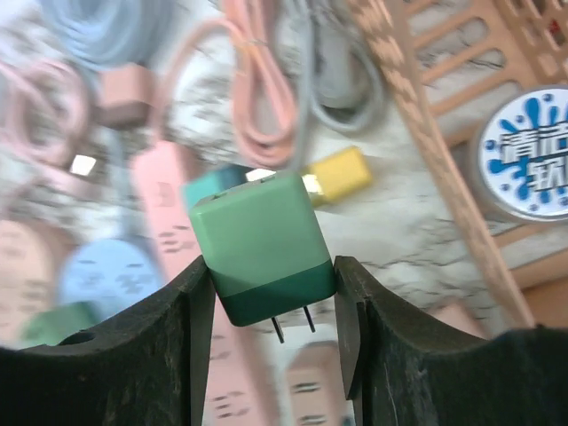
range offset the point at [74, 186] behind the point at [465, 57] (meters) = 0.09
estimated depth of the point at [120, 72] (meters) = 0.31
camera-to-point at [457, 278] distance (meters) = 0.25
the point at [330, 100] z distance from camera (meters) = 0.24
farther one between the point at [518, 235] and the point at [485, 361] = point at [518, 235]
3D distance between the point at [485, 361] and the point at [120, 72] (meters) = 0.34
line length the point at [330, 100] to the point at [457, 278] (meters) = 0.14
